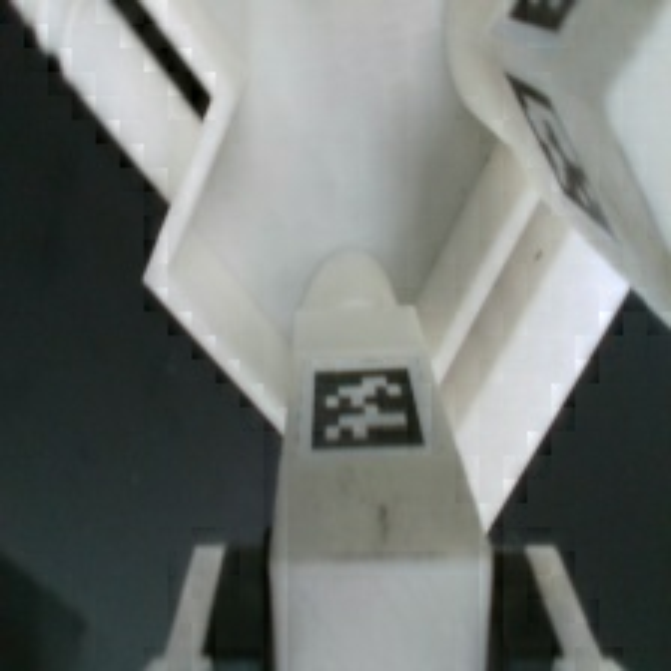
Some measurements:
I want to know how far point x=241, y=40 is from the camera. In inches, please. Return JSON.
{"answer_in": 5.2}

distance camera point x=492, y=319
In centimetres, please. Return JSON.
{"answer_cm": 13.3}

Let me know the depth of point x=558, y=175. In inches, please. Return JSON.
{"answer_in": 3.7}

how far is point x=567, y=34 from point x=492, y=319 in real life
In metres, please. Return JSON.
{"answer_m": 0.069}

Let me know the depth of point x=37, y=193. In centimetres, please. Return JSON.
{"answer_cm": 13.9}

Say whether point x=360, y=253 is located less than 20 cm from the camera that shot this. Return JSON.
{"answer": true}

